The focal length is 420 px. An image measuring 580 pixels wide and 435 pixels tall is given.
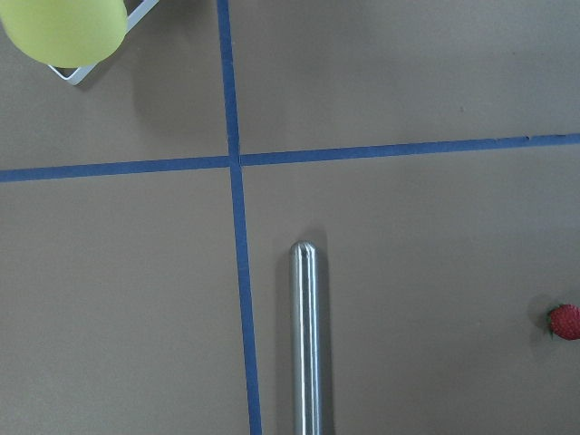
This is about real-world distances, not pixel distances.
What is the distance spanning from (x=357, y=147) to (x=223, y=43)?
146mm

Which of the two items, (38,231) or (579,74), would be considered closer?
(38,231)

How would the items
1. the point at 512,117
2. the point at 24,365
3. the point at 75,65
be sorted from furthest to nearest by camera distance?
the point at 512,117 → the point at 24,365 → the point at 75,65

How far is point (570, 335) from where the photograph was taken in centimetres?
35.8

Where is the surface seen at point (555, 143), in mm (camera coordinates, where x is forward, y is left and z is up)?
(383, -242, 70)

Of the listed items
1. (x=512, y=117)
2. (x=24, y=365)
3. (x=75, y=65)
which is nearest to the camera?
(x=75, y=65)

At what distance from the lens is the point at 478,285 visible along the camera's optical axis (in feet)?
1.237

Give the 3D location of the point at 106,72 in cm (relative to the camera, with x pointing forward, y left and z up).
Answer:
(35.3, 15.4, 12.3)

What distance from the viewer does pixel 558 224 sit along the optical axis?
0.383 metres

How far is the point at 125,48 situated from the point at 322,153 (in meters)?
0.188

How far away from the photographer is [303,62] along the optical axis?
366 millimetres

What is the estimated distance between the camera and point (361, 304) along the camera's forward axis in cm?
36.9

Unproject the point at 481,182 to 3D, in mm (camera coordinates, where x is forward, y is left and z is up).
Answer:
(378, -171, 34)

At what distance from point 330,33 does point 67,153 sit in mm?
246

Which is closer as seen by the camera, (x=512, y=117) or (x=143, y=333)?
(x=143, y=333)

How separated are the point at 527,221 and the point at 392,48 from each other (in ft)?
0.647

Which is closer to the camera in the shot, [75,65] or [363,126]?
[75,65]

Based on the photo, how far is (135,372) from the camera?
354mm

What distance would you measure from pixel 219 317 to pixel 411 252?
177 mm

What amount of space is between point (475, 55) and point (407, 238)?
6.92 inches

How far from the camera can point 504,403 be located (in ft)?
1.241

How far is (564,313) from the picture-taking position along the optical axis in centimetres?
36.3

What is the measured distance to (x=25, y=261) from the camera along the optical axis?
13.69 inches
